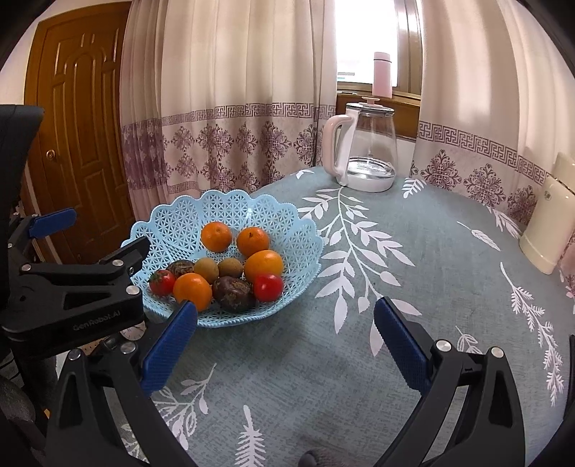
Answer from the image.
Where along the depth axis is the pink handle located at x=330, y=145, counting from the camera? 40.6 centimeters
Where along the depth axis is pixel x=310, y=335, counting from the camera? 18.8 centimeters
Where along the depth axis is the light blue lattice fruit basket located at x=172, y=222, counting from the camera? 26.8 centimeters
Where along the depth axis is pixel x=273, y=243, counting from the camera? 28.7 centimeters
Where along the depth axis is pixel x=293, y=58, counting from the camera? 53.1 centimeters
